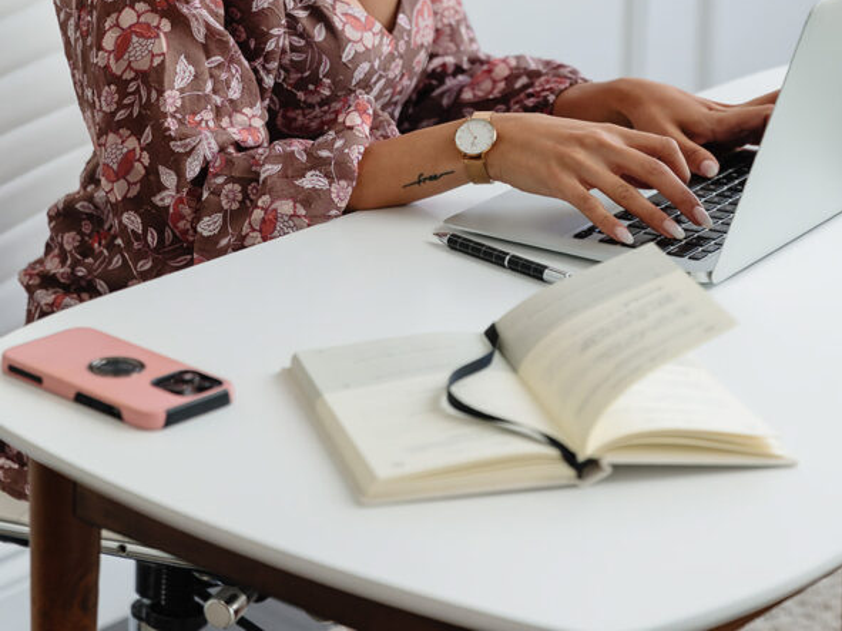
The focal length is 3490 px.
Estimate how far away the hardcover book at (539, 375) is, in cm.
260.4
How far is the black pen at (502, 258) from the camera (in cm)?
291.2
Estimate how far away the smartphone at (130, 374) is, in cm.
267.3
